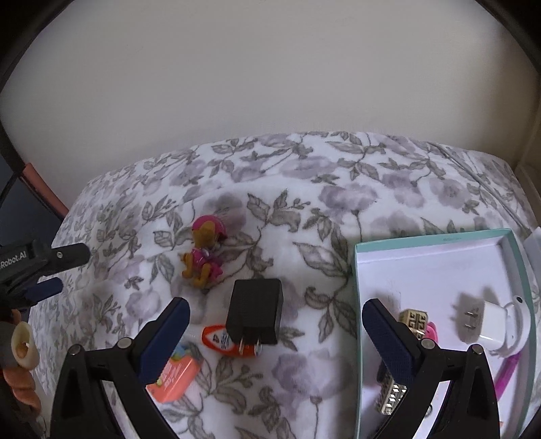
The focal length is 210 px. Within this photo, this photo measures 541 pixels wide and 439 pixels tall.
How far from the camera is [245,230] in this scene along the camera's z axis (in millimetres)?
238

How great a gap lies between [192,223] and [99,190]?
45.7cm

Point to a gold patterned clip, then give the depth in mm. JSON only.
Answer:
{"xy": [412, 319], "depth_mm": 117}

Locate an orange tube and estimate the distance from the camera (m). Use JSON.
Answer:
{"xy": [225, 339], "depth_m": 0.160}

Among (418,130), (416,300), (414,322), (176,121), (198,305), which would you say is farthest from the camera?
(176,121)

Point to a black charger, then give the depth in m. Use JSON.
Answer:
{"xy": [255, 310], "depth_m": 0.150}

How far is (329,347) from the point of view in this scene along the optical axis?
156mm

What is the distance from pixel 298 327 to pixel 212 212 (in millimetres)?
173

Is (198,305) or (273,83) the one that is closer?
(198,305)

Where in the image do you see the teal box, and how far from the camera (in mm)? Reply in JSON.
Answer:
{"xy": [358, 304], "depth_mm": 147}

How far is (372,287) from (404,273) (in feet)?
0.12

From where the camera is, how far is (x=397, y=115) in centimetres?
26.1

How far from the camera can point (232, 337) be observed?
145 mm

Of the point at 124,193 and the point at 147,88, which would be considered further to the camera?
the point at 124,193

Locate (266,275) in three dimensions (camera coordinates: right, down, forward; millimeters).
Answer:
(-8, 37, 205)

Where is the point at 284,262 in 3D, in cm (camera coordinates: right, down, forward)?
(1.0, 2.4, 20.8)

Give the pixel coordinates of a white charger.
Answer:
(487, 326)

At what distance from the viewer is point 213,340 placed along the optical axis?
0.16m

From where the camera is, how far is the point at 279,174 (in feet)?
0.89

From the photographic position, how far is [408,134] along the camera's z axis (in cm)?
28.0

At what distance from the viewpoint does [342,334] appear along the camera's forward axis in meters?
0.16
